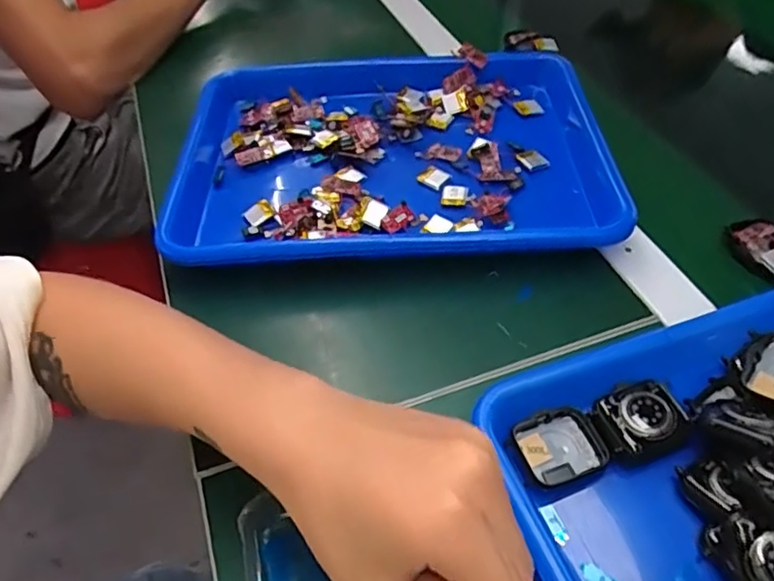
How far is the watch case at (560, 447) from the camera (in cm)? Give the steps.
Edge pixels: (525, 462), (596, 430)
Real span ~ 3.9 cm
Span in pixels = sqrt((596 - 525)**2 + (462 - 430)**2) = 78 px
Focal length ~ 610 px
Depth = focal length * real span / span in pixels = 610 * 3.9 / 78 = 30.5 cm
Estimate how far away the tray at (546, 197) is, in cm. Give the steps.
Edge pixels: (155, 227), (634, 203)
Real span ~ 38.9 cm
Span in pixels = sqrt((634 - 155)**2 + (227 - 203)**2) = 480 px
Depth = focal length * real span / span in pixels = 610 * 38.9 / 480 = 49.4 cm
